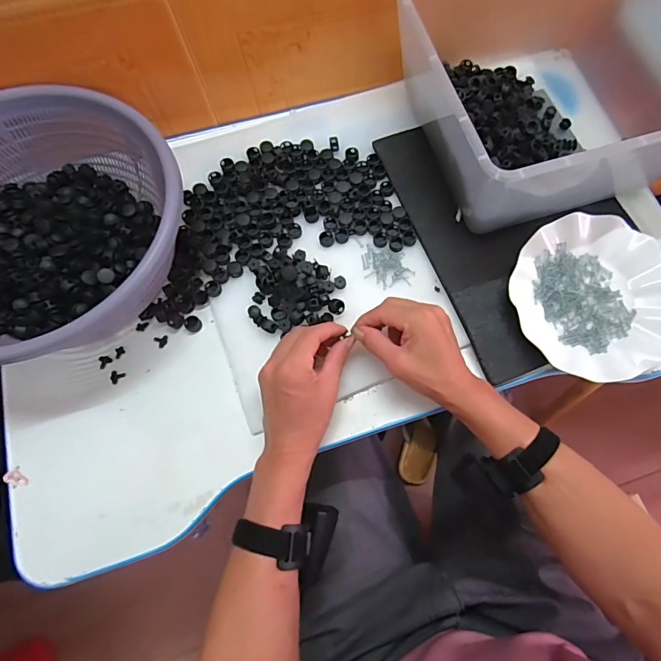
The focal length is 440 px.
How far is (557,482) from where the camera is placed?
0.362 m

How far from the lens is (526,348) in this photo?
0.449m

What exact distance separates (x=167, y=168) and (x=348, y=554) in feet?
1.518

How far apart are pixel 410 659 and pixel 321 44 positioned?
683 mm

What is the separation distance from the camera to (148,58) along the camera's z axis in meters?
0.513

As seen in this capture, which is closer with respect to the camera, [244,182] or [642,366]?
[642,366]

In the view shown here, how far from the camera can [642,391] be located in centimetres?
118.2

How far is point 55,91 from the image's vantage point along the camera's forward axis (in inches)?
19.24

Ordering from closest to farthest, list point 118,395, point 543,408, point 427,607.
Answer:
point 427,607 < point 118,395 < point 543,408

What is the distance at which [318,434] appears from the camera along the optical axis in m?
0.423

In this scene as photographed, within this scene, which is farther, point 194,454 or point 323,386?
point 194,454

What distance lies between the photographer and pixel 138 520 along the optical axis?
457 millimetres

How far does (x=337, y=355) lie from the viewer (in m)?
0.443

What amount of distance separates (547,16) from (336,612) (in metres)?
0.805

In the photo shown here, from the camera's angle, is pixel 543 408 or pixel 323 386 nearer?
pixel 323 386

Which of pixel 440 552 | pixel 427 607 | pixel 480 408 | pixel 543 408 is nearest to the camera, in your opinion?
pixel 480 408

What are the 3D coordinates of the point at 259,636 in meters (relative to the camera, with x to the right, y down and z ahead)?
(-0.051, 0.231, 0.337)

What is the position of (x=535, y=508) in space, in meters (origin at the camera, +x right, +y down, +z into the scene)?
(0.187, 0.161, 0.376)

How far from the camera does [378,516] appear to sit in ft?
1.828

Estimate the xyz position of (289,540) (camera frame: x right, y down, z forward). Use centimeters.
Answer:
(-3.3, 18.1, 38.3)

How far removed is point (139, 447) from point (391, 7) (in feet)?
1.855

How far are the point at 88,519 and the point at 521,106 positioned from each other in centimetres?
67.9

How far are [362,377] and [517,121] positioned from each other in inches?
14.81
